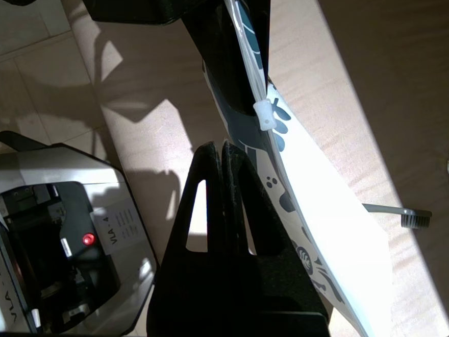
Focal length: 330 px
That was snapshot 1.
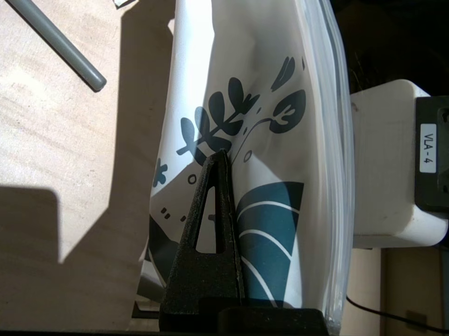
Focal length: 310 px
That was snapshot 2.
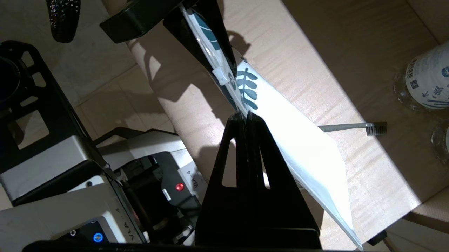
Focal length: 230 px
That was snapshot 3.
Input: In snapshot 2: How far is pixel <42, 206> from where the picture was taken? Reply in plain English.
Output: The image puts pixel <42, 206> at a depth of 0.16 m.
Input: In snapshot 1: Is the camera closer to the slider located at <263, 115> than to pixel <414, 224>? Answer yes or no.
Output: yes
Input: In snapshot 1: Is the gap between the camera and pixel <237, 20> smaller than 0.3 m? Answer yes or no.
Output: yes
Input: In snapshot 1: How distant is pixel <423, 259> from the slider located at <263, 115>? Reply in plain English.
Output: The direct distance between the slider located at <263, 115> and pixel <423, 259> works out to 0.25 m.
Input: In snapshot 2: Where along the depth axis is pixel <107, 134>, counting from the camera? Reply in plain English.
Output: The camera is separated from pixel <107, 134> by 0.19 m.
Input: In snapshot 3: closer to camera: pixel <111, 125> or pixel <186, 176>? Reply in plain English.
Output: Comparing pixel <111, 125> and pixel <186, 176>, the smaller distance from the camera belongs to pixel <186, 176>.
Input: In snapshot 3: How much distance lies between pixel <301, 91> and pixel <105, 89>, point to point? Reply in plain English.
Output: The vector from pixel <301, 91> to pixel <105, 89> has a length of 1.12 m.
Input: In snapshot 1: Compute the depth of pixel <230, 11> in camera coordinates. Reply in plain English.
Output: The image puts pixel <230, 11> at a depth of 0.13 m.
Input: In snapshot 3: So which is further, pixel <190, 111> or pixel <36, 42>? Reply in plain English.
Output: Comparing how far pixel <190, 111> and pixel <36, 42> are from the camera, the farther is pixel <36, 42>.
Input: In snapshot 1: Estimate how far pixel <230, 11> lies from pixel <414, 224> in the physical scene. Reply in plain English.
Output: distance from pixel <414, 224> to pixel <230, 11> is roughly 0.26 m
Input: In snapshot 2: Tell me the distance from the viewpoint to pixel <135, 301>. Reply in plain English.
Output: The distance from the camera to pixel <135, 301> comes out to 0.19 m.
